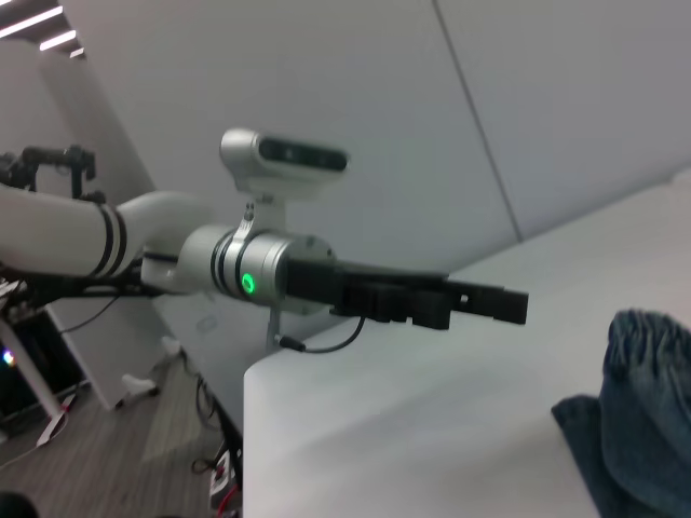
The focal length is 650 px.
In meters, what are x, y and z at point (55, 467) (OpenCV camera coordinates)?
(-1.051, 0.736, 2.345)

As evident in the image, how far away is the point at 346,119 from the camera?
2.551ft

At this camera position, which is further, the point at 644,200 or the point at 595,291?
the point at 644,200

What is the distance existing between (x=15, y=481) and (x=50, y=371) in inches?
32.70

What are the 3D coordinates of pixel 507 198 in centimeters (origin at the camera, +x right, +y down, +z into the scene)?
(20.0, -8.1, 84.0)

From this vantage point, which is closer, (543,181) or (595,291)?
(595,291)

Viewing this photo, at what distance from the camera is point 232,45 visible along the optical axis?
733 millimetres

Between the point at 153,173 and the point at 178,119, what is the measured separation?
0.233 ft

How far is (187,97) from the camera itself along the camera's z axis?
74.2 centimetres

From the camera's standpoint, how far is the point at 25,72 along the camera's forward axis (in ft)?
6.534

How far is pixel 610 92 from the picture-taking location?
32.15 inches

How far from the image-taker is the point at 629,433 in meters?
0.411

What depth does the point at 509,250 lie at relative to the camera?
84.2cm

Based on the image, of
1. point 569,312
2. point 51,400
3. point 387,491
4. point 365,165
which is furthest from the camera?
point 51,400

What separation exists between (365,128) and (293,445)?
383mm

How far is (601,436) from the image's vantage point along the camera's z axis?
1.417 feet

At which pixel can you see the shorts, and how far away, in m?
(637, 433), 0.405 m

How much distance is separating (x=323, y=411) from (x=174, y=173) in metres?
0.336
